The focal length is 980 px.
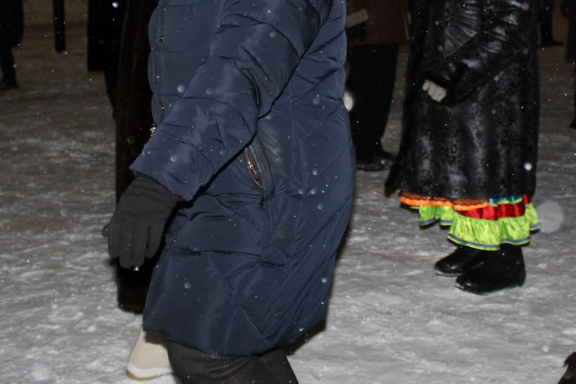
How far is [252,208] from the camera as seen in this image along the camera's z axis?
2071 mm

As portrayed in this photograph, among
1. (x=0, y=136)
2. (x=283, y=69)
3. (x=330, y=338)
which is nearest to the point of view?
(x=283, y=69)

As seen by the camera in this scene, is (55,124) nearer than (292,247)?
No

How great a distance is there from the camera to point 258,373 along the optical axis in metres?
2.23

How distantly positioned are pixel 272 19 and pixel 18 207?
160 inches

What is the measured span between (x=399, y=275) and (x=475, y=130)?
2.64ft

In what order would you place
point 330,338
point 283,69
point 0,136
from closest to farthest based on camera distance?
point 283,69
point 330,338
point 0,136

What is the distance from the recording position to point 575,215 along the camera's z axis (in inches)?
211

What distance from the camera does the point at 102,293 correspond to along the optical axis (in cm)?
424

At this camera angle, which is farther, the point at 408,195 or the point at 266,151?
the point at 408,195

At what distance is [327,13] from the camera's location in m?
2.08

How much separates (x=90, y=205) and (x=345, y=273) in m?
1.92

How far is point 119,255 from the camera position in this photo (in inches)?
73.0

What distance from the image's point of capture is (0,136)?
308 inches

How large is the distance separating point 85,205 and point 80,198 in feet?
0.54

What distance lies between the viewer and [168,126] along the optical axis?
6.17ft

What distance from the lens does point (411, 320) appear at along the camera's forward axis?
3867 millimetres

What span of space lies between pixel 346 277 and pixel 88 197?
6.99 ft

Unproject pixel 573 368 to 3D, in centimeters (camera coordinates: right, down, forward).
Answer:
(85, 52, 291)

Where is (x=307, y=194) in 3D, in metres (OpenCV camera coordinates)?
(0.04, 0.00, 2.11)

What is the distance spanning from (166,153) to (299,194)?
1.19ft

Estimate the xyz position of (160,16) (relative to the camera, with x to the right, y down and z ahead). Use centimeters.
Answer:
(-28, -39, 217)

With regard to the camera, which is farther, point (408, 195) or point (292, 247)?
point (408, 195)
